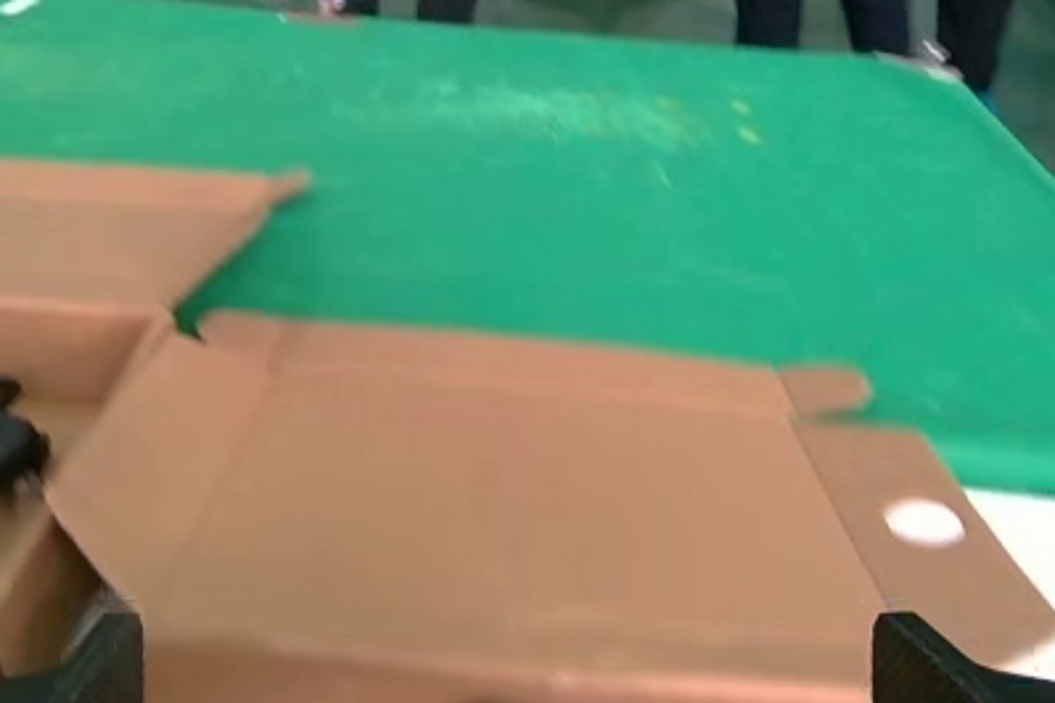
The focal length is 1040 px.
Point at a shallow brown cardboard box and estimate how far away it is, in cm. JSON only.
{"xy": [374, 532], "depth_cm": 35.4}
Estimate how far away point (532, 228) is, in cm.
61.2
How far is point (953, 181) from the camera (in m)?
0.687
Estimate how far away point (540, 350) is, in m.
0.489
